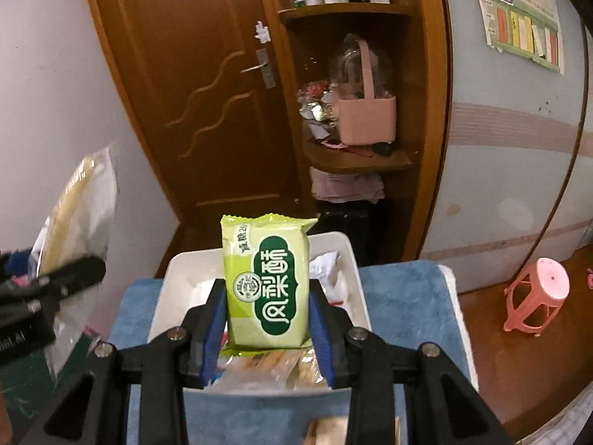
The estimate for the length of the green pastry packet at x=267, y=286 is 0.063 m.
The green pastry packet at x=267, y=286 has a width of 0.037 m.
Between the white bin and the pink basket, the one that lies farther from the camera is the pink basket.
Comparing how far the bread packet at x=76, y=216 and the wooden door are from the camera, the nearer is the bread packet.
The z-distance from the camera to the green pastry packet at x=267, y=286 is 0.106 m.
